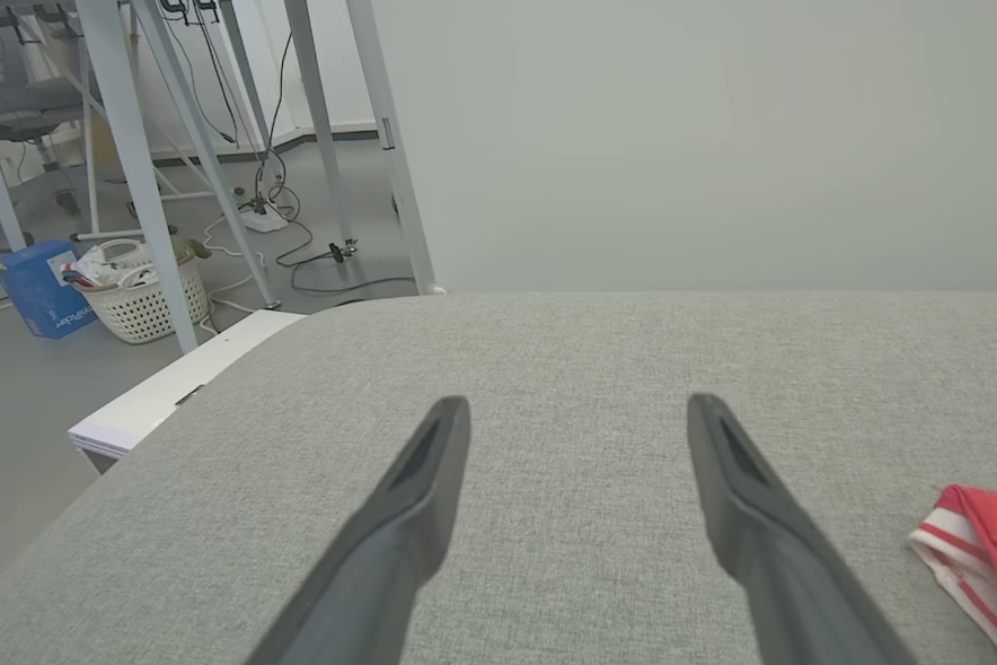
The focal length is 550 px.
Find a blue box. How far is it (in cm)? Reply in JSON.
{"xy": [53, 307], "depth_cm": 134.5}
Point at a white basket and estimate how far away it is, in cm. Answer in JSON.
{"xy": [133, 313], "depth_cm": 124.1}
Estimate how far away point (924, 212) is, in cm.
55.7
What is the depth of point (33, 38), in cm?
204.6
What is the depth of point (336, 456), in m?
0.297
